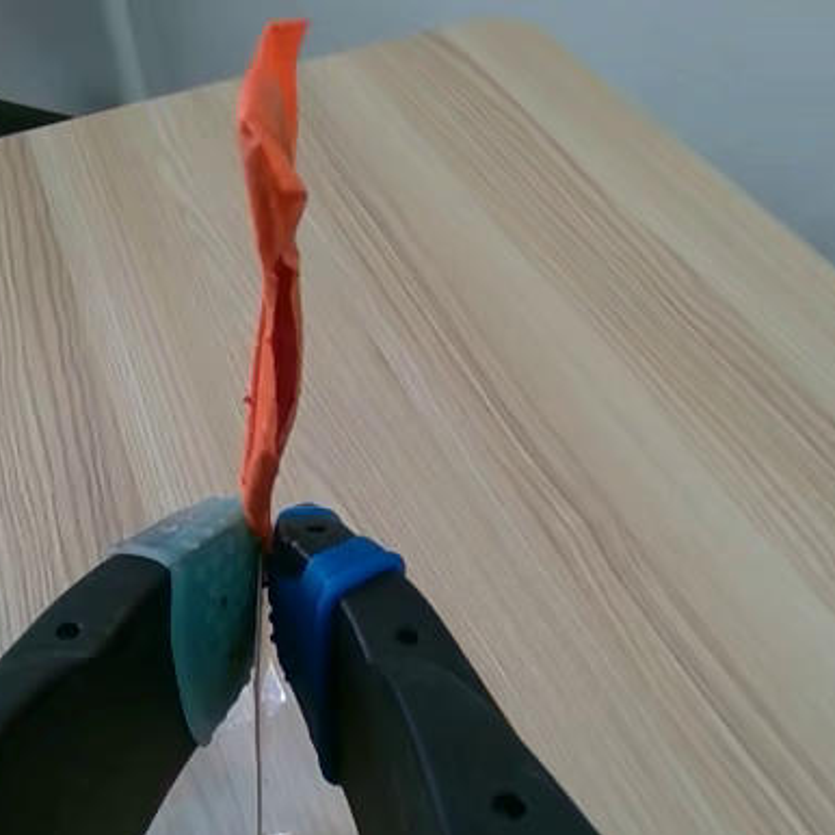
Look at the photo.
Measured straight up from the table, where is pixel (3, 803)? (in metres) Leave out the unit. 0.244
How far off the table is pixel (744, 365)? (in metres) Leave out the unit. 0.000
